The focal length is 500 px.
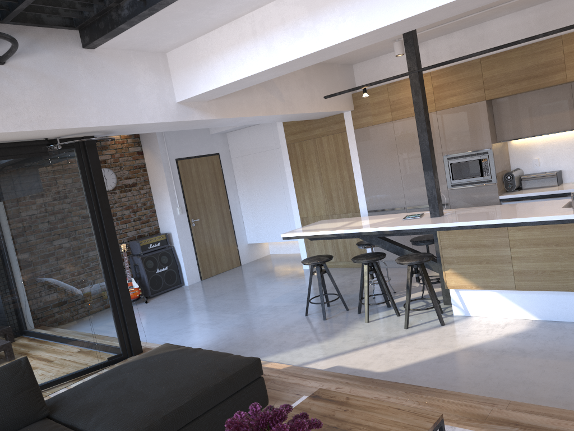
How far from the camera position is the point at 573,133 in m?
5.76

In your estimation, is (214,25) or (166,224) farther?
(166,224)

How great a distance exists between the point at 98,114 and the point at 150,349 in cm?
221

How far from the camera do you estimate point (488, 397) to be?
2.98m

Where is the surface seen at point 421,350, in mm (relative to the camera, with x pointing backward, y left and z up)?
(-4059, -1101, -1038)

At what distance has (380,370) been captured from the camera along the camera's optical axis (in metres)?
3.83

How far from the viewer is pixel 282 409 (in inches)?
69.1

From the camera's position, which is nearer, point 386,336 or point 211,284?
point 386,336

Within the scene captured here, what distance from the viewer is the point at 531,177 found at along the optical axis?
19.4 feet

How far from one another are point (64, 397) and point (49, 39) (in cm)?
255

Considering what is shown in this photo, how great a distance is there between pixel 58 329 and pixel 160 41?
2604mm

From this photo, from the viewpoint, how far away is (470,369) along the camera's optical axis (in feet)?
11.7

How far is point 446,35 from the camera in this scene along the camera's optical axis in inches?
236

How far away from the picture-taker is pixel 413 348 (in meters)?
4.13

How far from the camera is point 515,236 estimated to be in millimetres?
4130

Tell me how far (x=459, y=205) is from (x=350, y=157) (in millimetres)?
1672

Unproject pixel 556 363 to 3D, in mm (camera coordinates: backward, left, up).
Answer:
(-3440, -1864, -969)

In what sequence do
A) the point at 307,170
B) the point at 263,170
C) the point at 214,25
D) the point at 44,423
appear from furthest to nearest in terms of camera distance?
the point at 263,170
the point at 307,170
the point at 214,25
the point at 44,423

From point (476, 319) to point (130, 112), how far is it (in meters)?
3.55

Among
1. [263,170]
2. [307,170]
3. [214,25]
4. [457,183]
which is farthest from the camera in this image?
[263,170]

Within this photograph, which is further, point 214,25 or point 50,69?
point 214,25

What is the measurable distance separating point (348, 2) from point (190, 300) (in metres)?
5.11

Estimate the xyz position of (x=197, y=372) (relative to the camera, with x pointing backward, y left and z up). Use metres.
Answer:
(-2.94, 0.53, -0.88)
